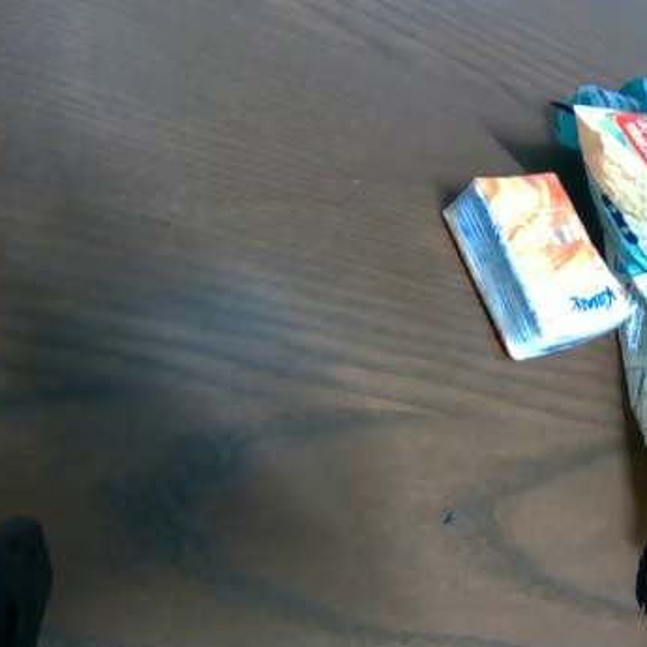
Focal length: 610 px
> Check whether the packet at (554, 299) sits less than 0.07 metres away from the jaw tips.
nope
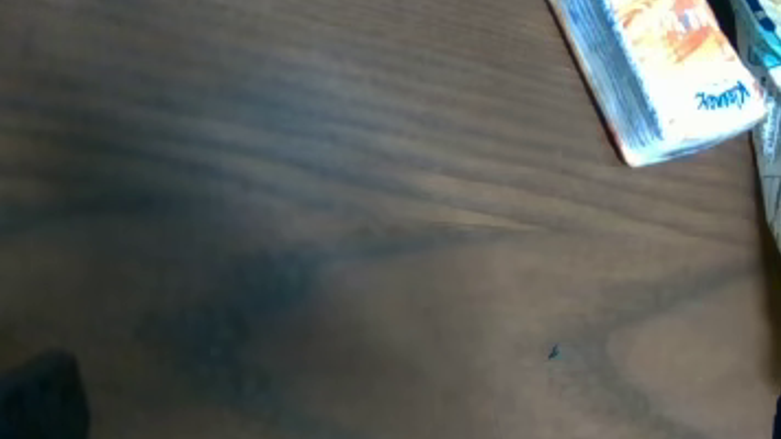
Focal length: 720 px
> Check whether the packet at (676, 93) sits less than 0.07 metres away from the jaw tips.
nope
